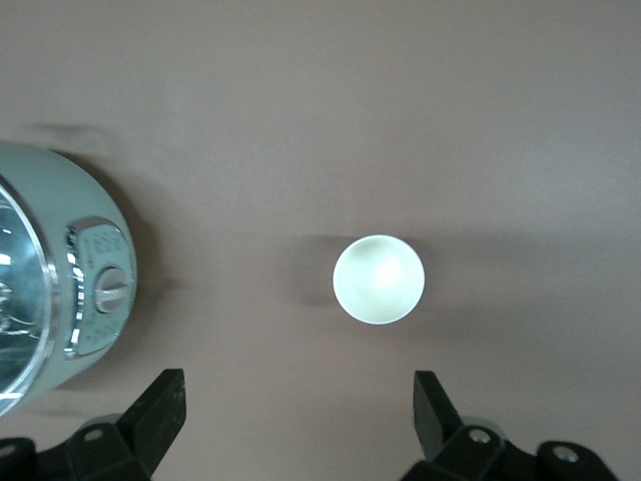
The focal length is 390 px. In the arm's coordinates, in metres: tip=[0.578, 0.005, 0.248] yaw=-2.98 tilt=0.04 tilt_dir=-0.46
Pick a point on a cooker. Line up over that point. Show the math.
Cooker: pixel (88, 276)
Where the gripper would land: (321, 287)
Gap right in the image ≈ -0.183 m
Gap up in the image ≈ 0.031 m
Image right, in the arm's axes = (cos(yaw), sin(yaw)) = (cos(-2.98), sin(-2.98)) = (-0.987, -0.161)
Image up, in the arm's axes = (-sin(yaw), cos(yaw)) = (0.161, -0.987)
Move = gap right × image right + gap up × image up = -0.183 × (-0.987, -0.161) + 0.031 × (0.161, -0.987) = (0.186, -0.001) m
Target = tip + move = (0.578, 0.005) + (0.186, -0.001) = (0.764, 0.004) m
Distance to move = √(0.186² + (-0.001)²) = 0.186 m
Lined up before the move (within 0.02 m)? 0.186 ≥ 0.02, so no
